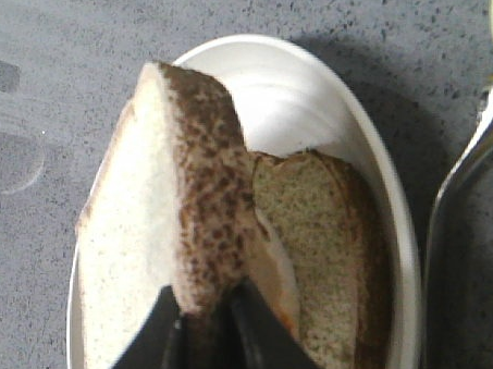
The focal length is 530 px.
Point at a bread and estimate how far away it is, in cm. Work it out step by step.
Position in the image: (318, 205)
Edge pixels: (297, 285), (387, 256)
Apparent size = √((387 - 297)² + (285 - 256)²) = 95 px
Actual size ≈ 2.7 cm
Distance from the camera = focal length × actual size / apparent size = 530 × 2.7 / 95 = 15.1 cm
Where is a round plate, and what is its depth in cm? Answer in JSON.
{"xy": [294, 105], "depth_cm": 18.9}
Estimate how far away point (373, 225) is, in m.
0.15
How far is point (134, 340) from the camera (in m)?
0.09
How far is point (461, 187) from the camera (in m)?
0.14
